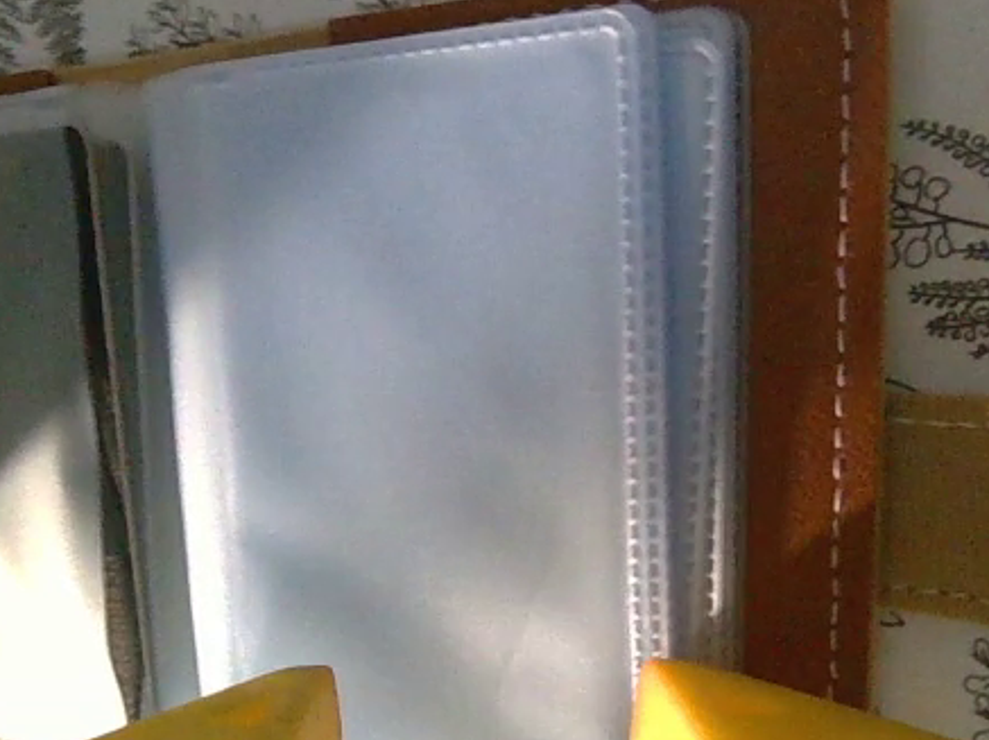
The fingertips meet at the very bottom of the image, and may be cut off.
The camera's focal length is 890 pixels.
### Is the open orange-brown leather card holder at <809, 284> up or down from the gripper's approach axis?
Up.

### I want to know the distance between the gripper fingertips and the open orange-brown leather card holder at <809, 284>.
2.1 inches.

